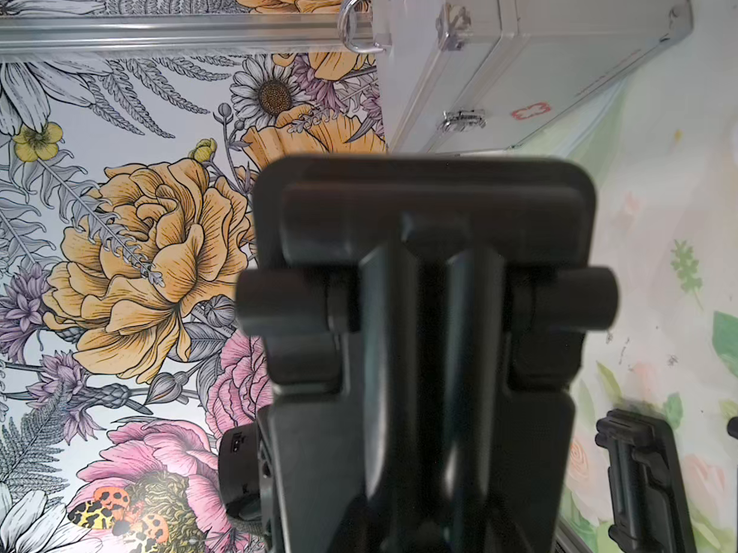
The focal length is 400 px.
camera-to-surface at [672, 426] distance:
11.0 in.
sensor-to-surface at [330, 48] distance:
27.5 in.
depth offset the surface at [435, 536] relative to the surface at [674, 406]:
-7.9 in.
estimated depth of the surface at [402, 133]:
14.6 in.
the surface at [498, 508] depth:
2.9 in.
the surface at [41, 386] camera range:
29.2 in.
